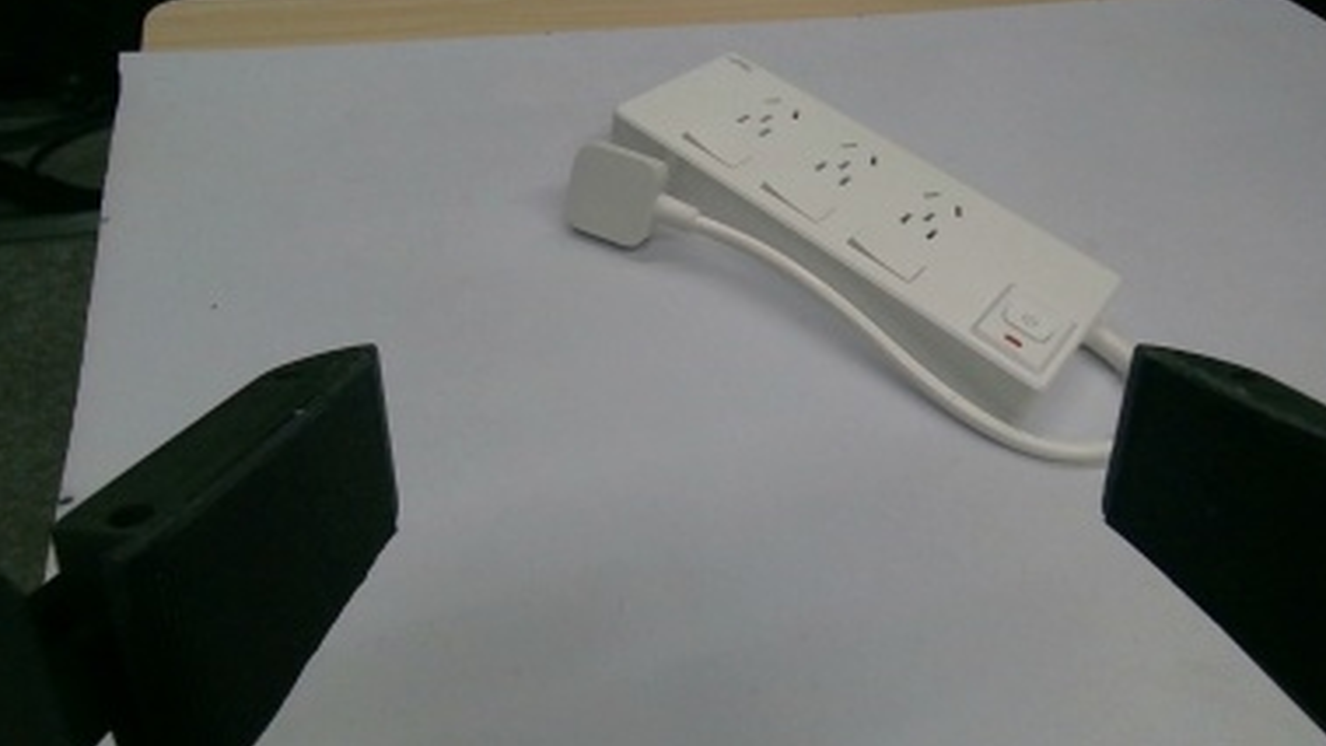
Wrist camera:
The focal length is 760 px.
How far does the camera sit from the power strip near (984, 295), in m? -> 0.292 m
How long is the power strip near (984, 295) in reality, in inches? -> 8.3 in
